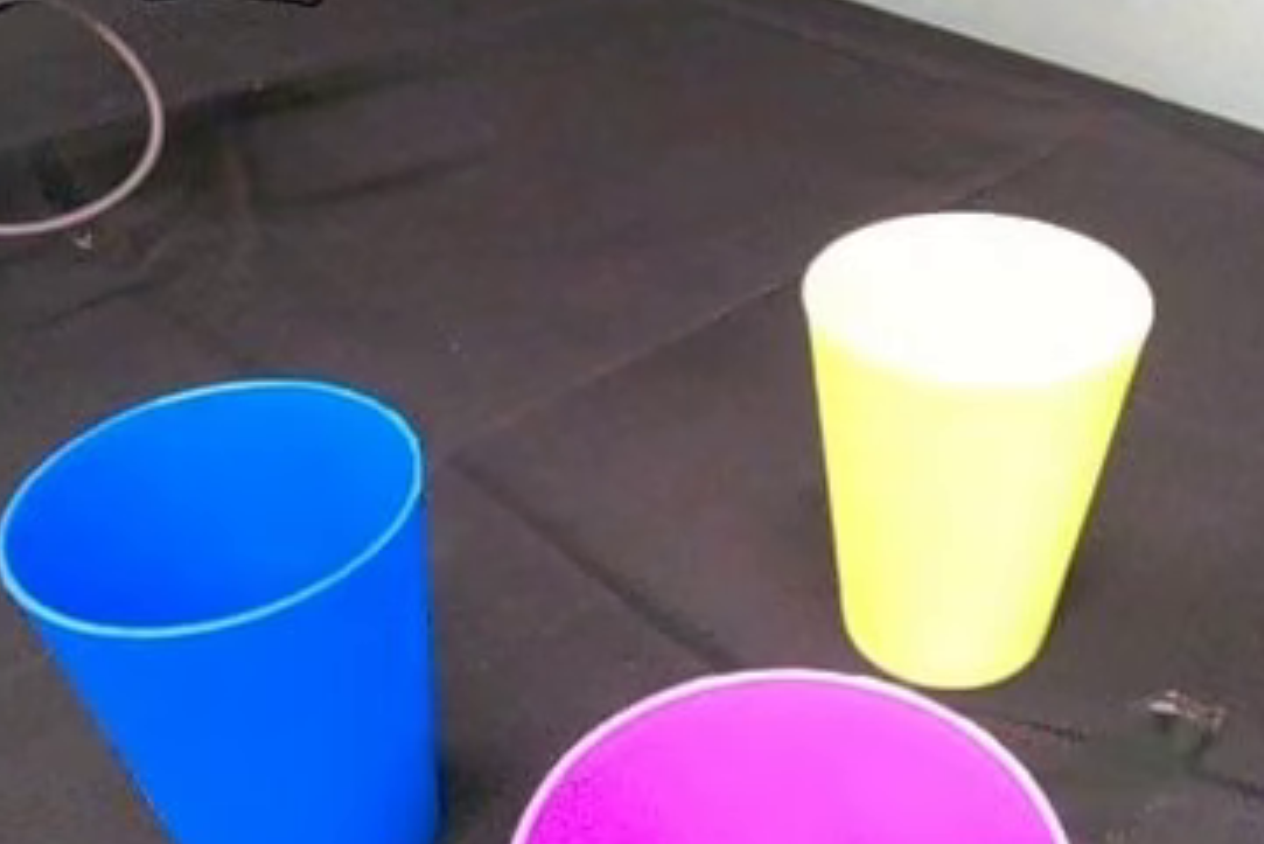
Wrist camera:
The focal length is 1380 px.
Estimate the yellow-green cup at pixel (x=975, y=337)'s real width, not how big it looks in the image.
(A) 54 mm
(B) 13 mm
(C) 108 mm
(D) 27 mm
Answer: A
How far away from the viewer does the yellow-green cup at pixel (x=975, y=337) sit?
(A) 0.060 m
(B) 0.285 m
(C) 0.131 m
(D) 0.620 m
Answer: B
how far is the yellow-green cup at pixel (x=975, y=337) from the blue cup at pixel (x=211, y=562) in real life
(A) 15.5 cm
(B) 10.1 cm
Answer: A
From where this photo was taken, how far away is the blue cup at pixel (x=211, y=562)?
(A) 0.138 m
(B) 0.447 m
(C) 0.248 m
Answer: C
